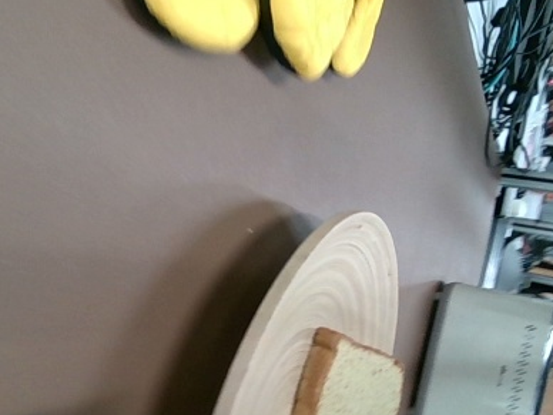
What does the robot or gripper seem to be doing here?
It seems to be handling bread, perhaps picking it up from or placing it on the plate.

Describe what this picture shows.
Yellow gripper fingers are over a brown surface with a slice of bread on a round wooden plate and a silvery appliance nearby, with a tangle of cables in the background.

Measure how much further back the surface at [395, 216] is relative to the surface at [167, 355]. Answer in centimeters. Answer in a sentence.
The surface at [395, 216] is farther by 33.3 cm.

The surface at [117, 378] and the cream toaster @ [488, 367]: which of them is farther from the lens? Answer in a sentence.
I'd go with the cream toaster @ [488, 367].

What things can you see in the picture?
Bread, wooden plate, silvery appliance, yellow gripper fingers, cables

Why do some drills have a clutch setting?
It lets the drill stop turning the screw once a set twisting force is reached, so the screw isn't overdriven or stripped.

